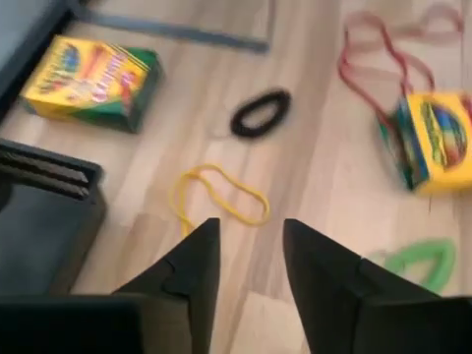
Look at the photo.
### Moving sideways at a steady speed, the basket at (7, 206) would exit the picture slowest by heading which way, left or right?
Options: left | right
right

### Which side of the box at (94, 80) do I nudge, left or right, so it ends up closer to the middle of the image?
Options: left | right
left

